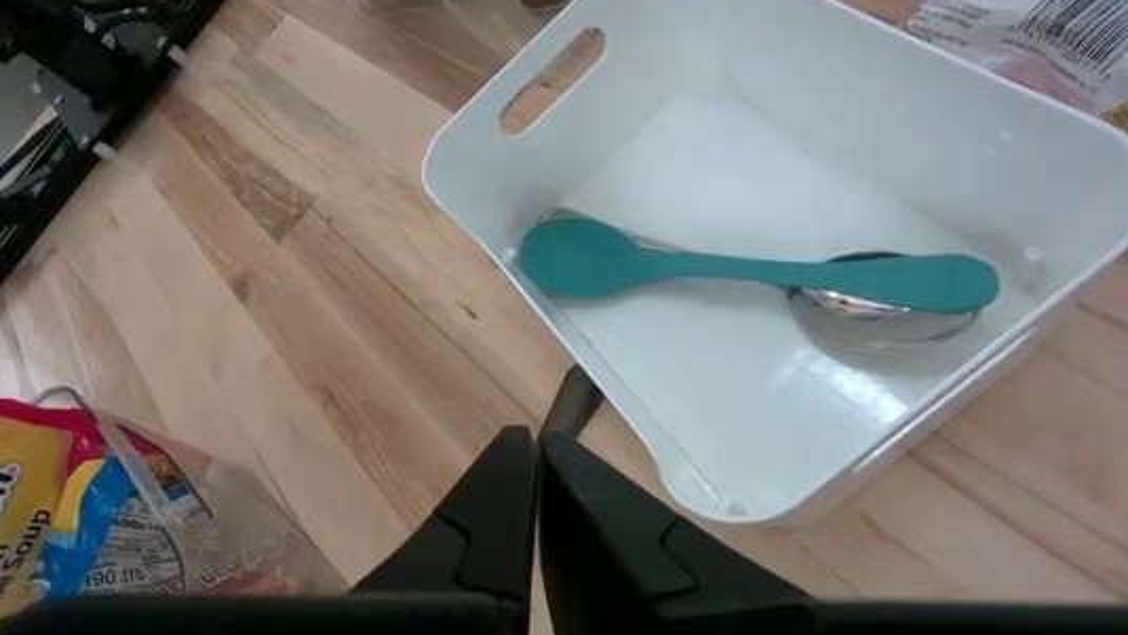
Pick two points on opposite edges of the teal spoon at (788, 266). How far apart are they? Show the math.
Actual size ≈ 17.7 cm
Edges: (519, 255), (995, 275)
Apparent size = √((995 − 519)² + (275 − 255)²) = 476 px
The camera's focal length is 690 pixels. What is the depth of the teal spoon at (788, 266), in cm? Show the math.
Distance = focal length × actual size ÷ apparent size = 690 × 17.7 ÷ 476 = 25.7 cm
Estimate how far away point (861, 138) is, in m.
0.253
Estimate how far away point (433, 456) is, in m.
0.325
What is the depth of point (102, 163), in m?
0.617
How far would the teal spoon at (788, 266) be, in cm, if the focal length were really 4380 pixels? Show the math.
Distance = focal length × actual size ÷ apparent size = 4380 × 17.7 ÷ 476 = 162.9 cm
